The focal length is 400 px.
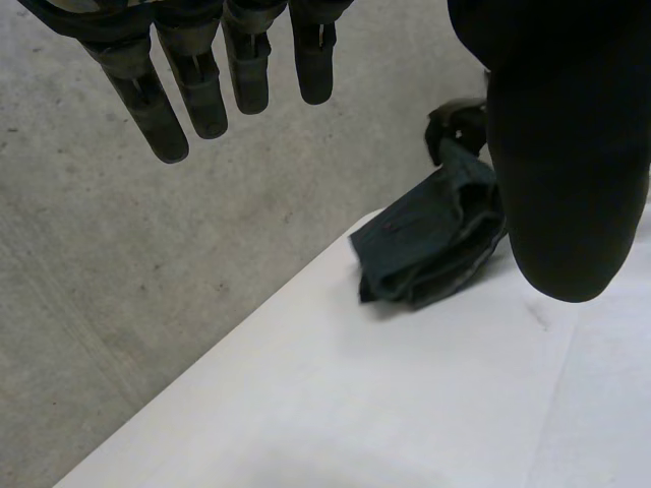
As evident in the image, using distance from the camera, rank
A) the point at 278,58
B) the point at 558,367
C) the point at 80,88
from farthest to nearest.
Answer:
the point at 278,58, the point at 80,88, the point at 558,367

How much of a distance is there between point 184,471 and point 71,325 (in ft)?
0.921

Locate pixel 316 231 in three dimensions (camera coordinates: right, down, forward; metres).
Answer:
(-0.021, -0.036, 0.884)

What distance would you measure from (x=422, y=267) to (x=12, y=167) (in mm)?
549

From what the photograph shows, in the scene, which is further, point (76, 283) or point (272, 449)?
point (76, 283)

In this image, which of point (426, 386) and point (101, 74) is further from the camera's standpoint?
point (101, 74)

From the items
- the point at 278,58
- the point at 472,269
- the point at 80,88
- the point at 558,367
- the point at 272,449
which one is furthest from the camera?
the point at 278,58

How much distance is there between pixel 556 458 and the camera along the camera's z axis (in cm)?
25.2

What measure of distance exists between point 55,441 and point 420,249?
0.540 m

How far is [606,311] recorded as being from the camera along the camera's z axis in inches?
13.46

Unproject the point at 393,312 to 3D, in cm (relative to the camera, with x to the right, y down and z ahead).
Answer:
(8.4, 8.2, 50.2)

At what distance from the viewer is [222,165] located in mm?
741

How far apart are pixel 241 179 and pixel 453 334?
1.679ft

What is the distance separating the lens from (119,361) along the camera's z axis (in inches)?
23.22

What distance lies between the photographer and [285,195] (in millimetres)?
836

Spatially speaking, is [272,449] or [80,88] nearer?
[272,449]

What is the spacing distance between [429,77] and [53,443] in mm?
1303

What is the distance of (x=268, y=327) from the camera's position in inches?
25.51

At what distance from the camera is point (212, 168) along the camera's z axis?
72.6 cm

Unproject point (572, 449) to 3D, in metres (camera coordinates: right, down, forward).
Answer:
(0.156, 0.129, 0.252)

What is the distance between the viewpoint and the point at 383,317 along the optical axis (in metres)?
0.502

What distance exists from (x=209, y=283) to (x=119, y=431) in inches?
10.14

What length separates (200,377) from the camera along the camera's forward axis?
1.970ft
